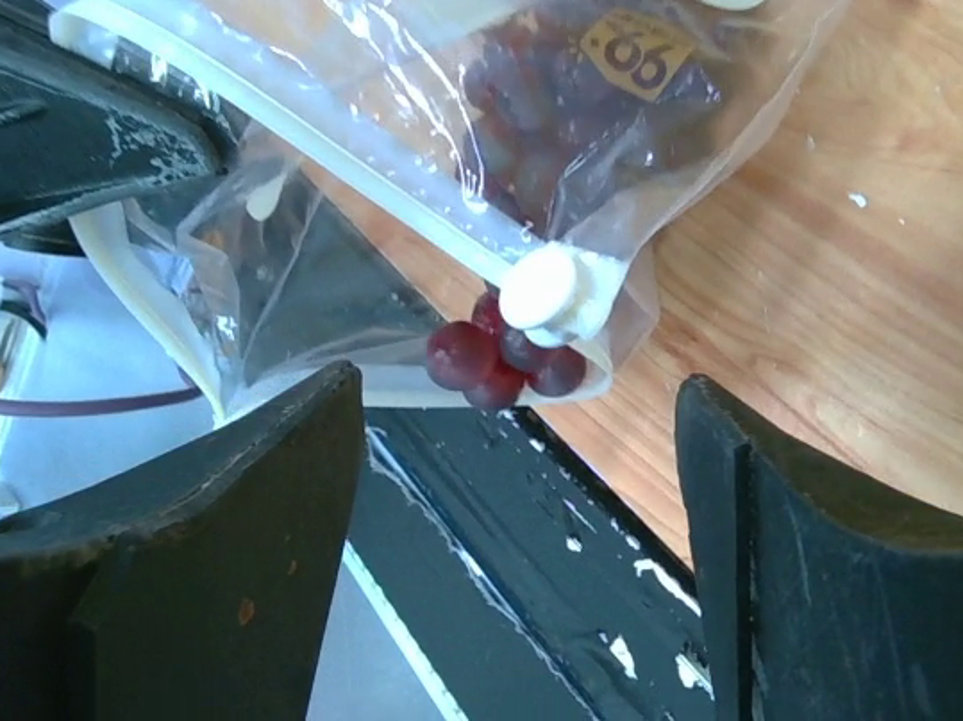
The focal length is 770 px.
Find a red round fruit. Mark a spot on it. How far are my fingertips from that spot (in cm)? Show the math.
Where the fingertips would meet: pixel (517, 381), depth: about 14.9 cm
Red round fruit: pixel (463, 347), depth: about 15.6 cm
Ahead = object depth - fingertip depth = 15.6 - 14.9 = 0.7 cm
Right of the fingertips: about -1.1 cm
Down from the fingertips: about -0.6 cm
Straight-line distance = sqrt(ahead^2 + right^2 + down^2) = sqrt(0.7^2 + (-1.1)^2 + (-0.6)^2) = 1.4 cm
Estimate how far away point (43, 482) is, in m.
0.683
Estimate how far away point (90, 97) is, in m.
0.153
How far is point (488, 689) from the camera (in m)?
0.320
